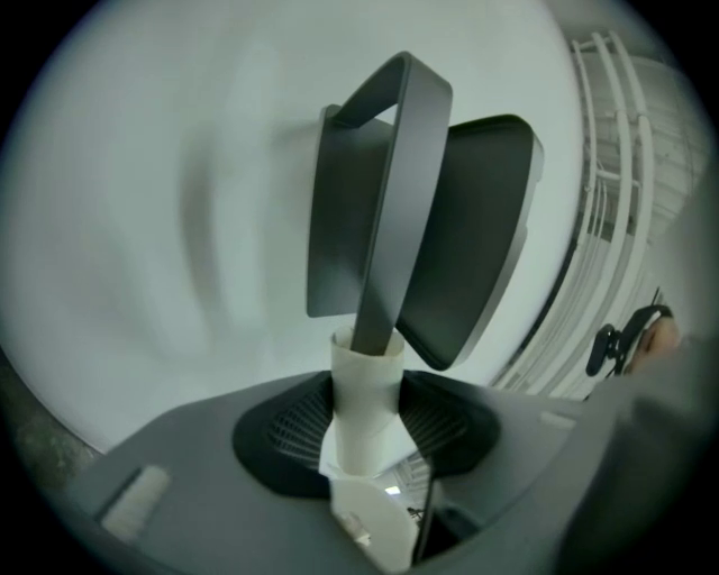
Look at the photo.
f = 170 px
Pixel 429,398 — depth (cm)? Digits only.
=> 6.3
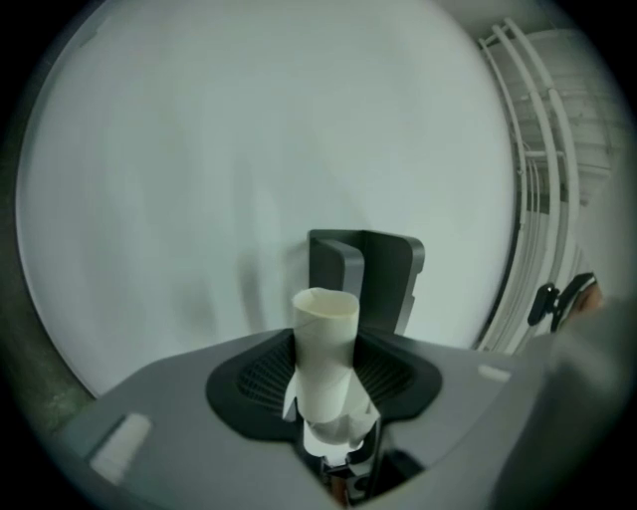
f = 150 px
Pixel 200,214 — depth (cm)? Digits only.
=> 13.9
